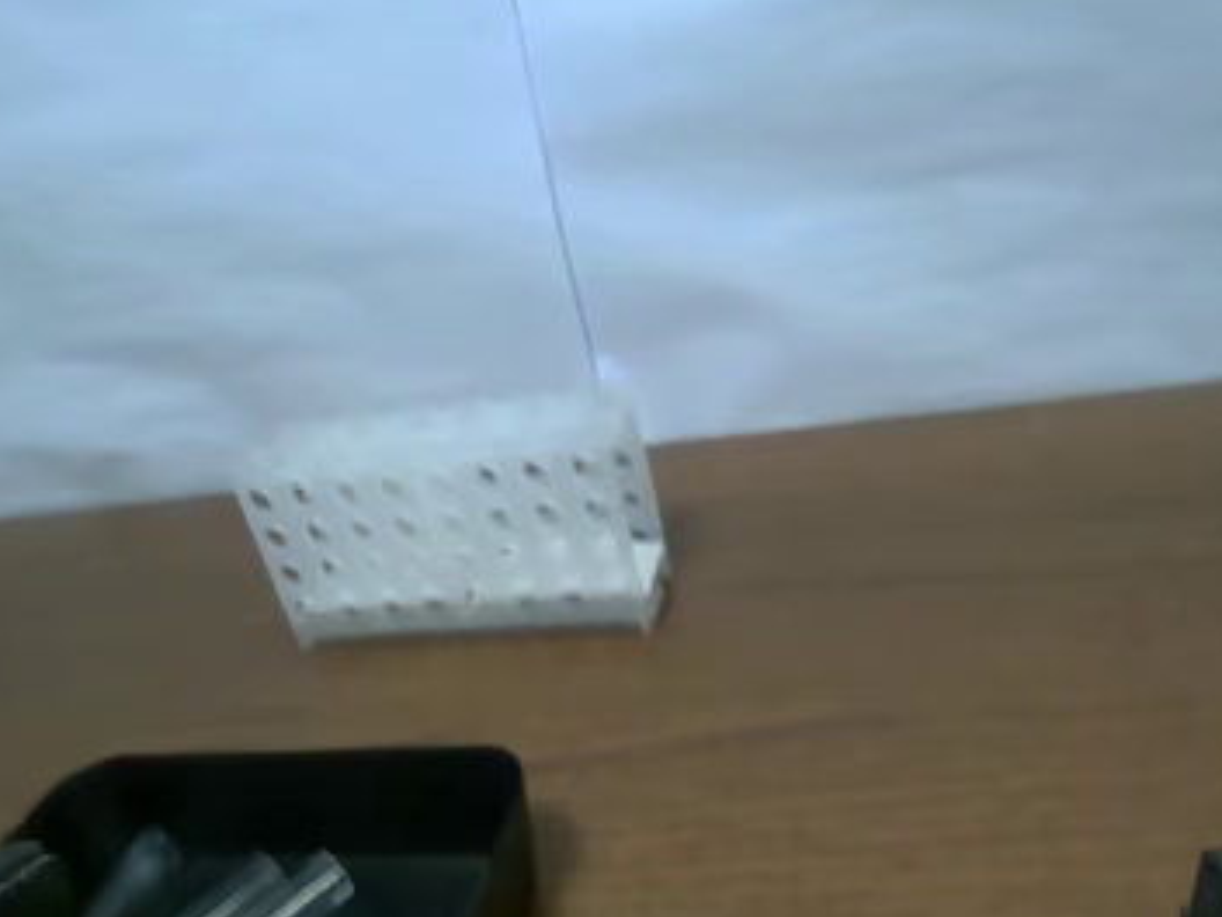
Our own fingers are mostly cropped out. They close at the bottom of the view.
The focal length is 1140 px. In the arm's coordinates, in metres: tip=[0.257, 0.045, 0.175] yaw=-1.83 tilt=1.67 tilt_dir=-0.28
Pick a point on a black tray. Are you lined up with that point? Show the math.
Black tray: pixel (418, 818)
Spot straight below the gripper: below the image
Gap right in the image ≈ -0.123 m
Gap up in the image ≈ 0.214 m
Image right, in the arm's axes = (cos(yaw), sin(yaw)) = (cos(-1.83), sin(-1.83)) = (-0.256, -0.967)
Image up, in the arm's axes = (-sin(yaw), cos(yaw)) = (0.967, -0.256)
Move = gap right · image right + gap up · image up = -0.123 · (-0.256, -0.967) + 0.214 · (0.967, -0.256) = (0.238, 0.064) m
New position = tip + move = (0.257, 0.045) + (0.238, 0.064) = (0.495, 0.109) m
Distance to move = √(0.238² + 0.064²) = 0.246 m
Lined up (within 0.02 m)? 0.246 ≥ 0.02, so no
